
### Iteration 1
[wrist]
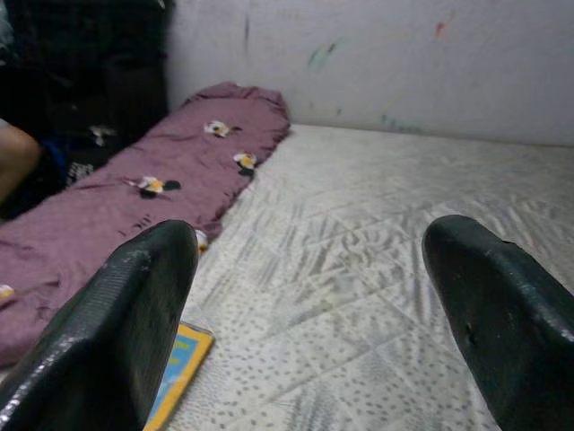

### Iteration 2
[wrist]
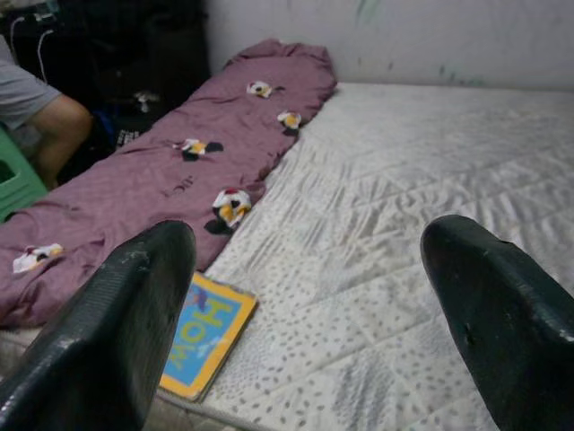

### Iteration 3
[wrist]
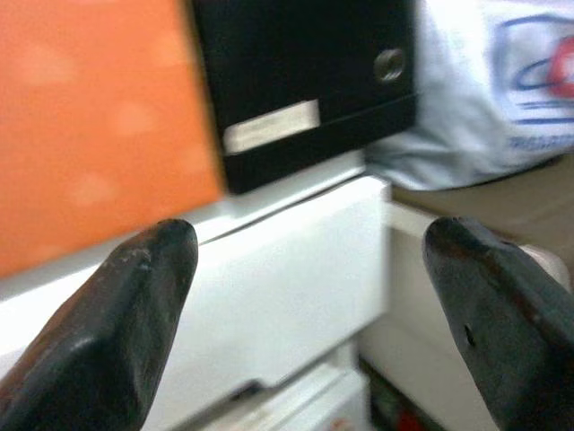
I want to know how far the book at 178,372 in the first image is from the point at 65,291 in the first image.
Roughly 9.6 inches in a straight line.
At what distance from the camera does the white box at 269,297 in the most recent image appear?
Approximately 11.8 inches.
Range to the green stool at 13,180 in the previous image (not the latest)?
46.8 inches or so.
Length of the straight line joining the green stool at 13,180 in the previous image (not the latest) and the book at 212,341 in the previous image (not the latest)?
It comes to 43.1 inches.
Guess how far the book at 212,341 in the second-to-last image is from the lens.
Looks like 19.2 inches.
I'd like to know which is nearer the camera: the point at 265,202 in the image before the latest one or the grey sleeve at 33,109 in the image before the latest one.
It's the point at 265,202 in the image before the latest one.
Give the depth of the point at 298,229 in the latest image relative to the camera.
Close to 11.7 inches.
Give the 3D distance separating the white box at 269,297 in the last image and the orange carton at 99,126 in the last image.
~6.9 inches
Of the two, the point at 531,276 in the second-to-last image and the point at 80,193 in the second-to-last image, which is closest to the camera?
The point at 531,276 in the second-to-last image is closest.
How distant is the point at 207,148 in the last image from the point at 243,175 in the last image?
I'd say 1.3 inches.
